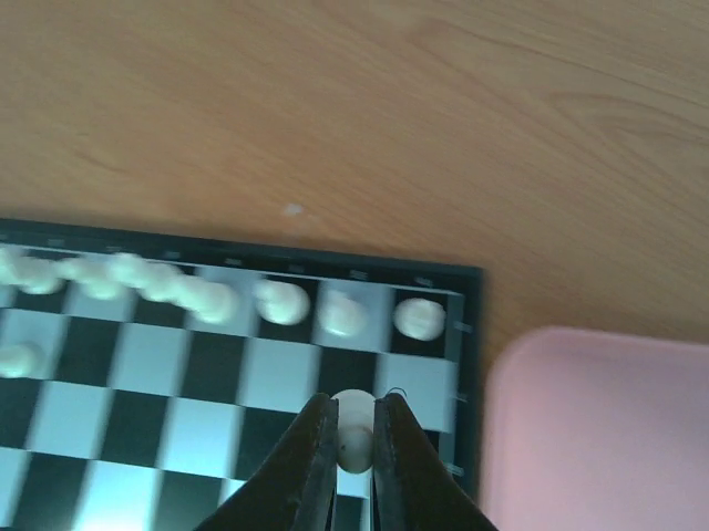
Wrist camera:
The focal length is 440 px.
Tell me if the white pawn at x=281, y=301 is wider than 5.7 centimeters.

nope

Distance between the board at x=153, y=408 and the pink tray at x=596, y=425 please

Just about 20.9 centimeters.

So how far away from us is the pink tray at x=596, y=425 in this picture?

Roughly 20.5 centimeters from the viewpoint.

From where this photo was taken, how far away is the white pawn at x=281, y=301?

The white pawn at x=281, y=301 sits about 19.9 centimeters away.

